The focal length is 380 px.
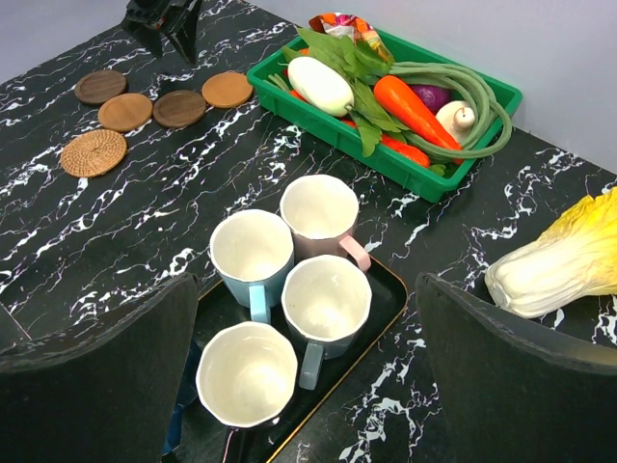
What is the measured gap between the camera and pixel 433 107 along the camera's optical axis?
1.925ft

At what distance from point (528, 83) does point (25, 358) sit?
2.232ft

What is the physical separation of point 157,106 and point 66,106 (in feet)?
0.538

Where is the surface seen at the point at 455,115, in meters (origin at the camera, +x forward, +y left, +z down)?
(0.541, -0.206, -0.173)

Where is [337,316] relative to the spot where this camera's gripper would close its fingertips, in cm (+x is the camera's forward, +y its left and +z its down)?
(23.1, -2.8, 6.2)

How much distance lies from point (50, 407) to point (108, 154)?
0.608 metres

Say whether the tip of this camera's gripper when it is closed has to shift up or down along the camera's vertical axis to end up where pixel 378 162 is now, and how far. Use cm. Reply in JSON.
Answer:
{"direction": "up", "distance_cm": 12.6}

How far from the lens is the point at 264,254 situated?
40.2 cm

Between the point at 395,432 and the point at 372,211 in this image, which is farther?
the point at 372,211

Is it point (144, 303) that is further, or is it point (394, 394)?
point (394, 394)

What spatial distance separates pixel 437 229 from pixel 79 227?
497 mm

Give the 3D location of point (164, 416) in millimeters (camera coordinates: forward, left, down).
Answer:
(114, 45, 55)

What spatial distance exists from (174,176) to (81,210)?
0.451ft

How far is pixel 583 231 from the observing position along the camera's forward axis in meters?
0.421

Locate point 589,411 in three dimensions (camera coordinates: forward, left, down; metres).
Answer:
(0.058, -0.043, 0.027)

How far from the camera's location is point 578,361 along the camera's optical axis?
0.207 ft

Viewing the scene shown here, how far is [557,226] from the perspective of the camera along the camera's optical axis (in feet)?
1.511

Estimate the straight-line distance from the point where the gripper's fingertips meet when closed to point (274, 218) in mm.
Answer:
245

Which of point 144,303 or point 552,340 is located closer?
point 552,340

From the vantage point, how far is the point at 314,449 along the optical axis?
0.382 m

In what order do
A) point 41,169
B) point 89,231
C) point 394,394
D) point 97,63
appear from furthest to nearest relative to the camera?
point 97,63 > point 41,169 > point 89,231 > point 394,394

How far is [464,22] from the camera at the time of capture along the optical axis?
1.875 feet

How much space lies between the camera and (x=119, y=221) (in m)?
0.526

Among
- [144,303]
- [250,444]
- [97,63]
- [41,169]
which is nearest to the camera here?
[144,303]

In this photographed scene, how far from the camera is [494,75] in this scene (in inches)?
23.49

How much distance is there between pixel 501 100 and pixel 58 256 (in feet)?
2.265

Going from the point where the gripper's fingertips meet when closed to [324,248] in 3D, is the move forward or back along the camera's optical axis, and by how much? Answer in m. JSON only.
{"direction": "forward", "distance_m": 0.244}
